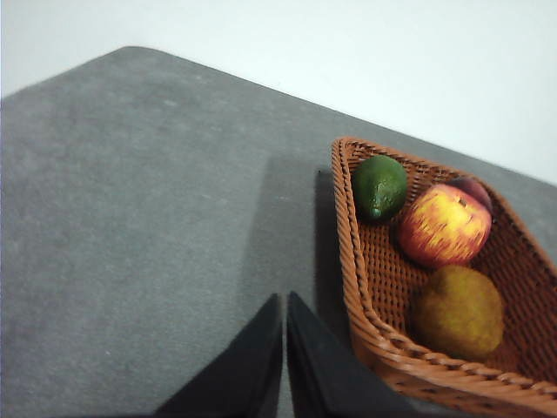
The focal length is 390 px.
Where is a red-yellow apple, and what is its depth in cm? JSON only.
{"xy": [444, 225], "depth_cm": 32.5}
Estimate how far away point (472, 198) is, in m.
0.357
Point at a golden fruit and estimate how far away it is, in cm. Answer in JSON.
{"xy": [459, 312], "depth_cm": 25.7}
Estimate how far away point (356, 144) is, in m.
0.430
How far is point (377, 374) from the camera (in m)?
0.238
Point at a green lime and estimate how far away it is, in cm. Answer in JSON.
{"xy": [380, 186], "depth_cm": 36.9}
